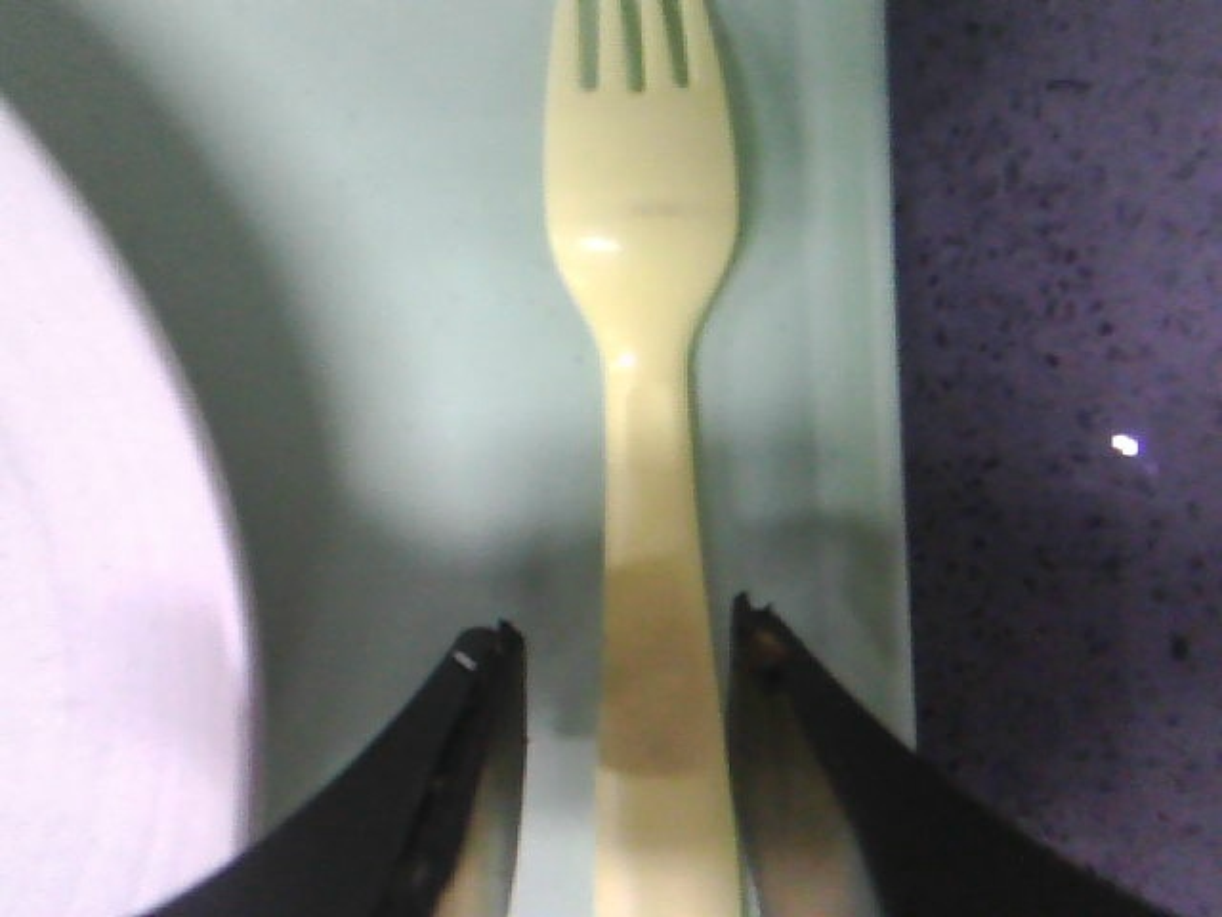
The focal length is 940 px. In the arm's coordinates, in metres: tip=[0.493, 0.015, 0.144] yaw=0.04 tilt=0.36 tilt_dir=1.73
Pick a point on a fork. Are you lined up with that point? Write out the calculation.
Fork: at (638, 144)
Where the gripper would land: (634, 660)
Offset right in the picture ≈ 0.003 m
Offset up in the picture ≈ 0.072 m
Picture right, in the arm's axes = (cos(yaw), sin(yaw)) = (cos(0.04), sin(0.04)) = (0.999, 0.040)
Picture up, in the arm's axes = (-sin(yaw), cos(yaw)) = (-0.040, 0.999)
Move = offset right * picture right + offset up * picture up = 0.003 * (0.999, 0.040) + 0.072 * (-0.040, 0.999) = (0.000, 0.072) m
Target = tip + move = (0.493, 0.015) + (0.000, 0.072) = (0.493, 0.087) m
Distance to move = sqrt(0.000^2 + 0.072^2) = 0.072 m
Lined up (within 0.02 m)? 0.072 >= 0.02, so no
